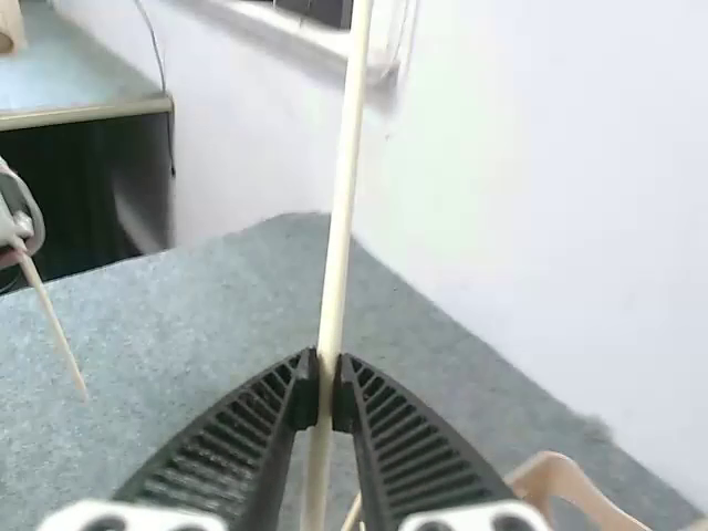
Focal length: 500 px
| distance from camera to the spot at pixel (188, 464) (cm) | 8.4 |
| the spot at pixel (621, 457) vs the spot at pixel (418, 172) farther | spot at pixel (418, 172) |
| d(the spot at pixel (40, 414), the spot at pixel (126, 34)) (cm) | 102.5 |
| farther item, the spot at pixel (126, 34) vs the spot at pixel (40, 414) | spot at pixel (126, 34) |
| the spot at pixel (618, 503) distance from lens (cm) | 47.2 |
